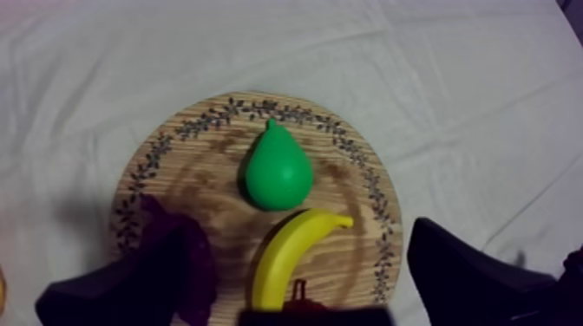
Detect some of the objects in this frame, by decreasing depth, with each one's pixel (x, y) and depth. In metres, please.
1. round wooden board: [191, 162], 0.346 m
2. yellow toy banana: [279, 258], 0.314 m
3. green toy pear: [279, 174], 0.313 m

